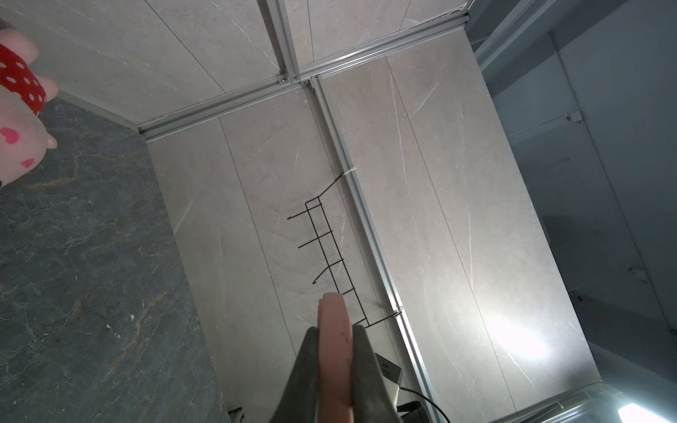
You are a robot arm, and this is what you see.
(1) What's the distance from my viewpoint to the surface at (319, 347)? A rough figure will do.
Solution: Somewhere near 8 centimetres.
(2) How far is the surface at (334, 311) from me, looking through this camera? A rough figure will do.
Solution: Depth: 9 centimetres.
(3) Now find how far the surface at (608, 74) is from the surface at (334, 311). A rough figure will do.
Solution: They're about 328 centimetres apart.
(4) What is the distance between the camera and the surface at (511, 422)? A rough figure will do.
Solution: 70 centimetres or so.
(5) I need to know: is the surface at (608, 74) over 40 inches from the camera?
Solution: Yes
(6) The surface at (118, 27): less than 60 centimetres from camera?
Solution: Yes
